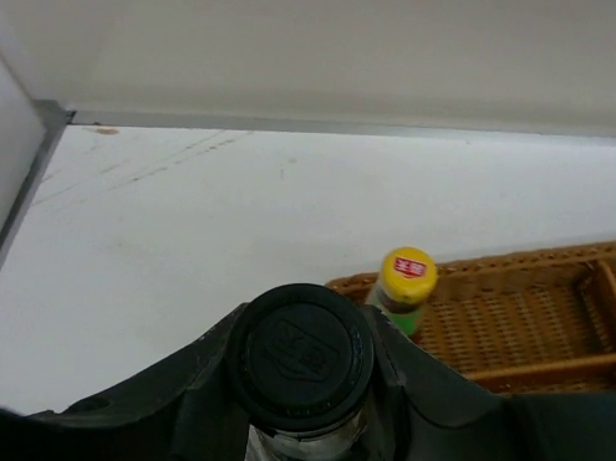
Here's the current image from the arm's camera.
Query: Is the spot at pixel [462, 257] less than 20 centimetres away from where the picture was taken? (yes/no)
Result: no
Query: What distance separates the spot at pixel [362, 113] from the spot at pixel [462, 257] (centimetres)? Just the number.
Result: 23.3
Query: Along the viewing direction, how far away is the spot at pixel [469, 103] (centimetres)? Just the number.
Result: 59.6
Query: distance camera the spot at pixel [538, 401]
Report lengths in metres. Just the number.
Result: 0.034
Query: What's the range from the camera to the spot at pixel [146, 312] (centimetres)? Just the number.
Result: 49.6
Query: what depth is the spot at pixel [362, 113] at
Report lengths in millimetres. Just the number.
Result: 625
